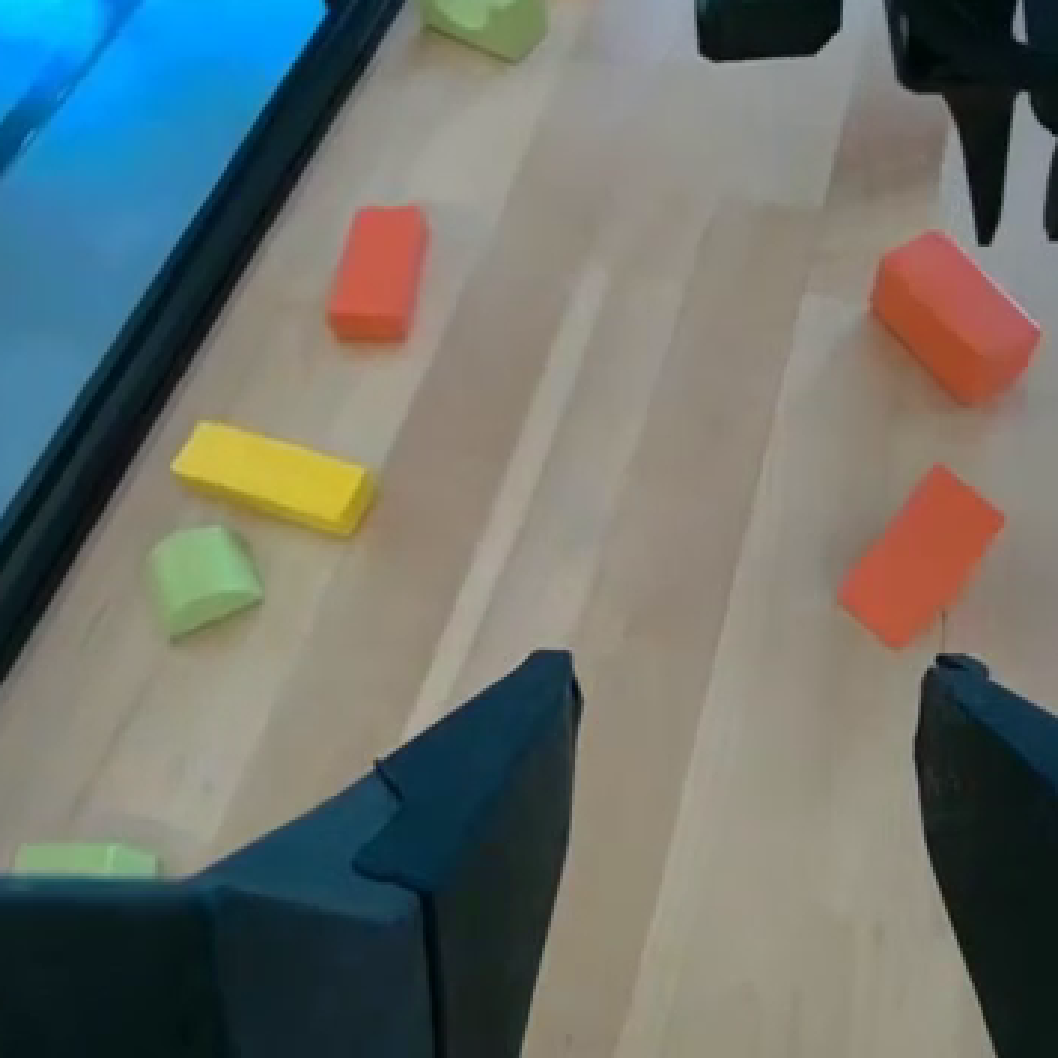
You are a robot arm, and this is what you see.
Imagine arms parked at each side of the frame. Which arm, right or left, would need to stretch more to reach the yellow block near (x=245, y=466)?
Right
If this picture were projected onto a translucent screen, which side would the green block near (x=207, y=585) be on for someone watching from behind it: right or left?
Right
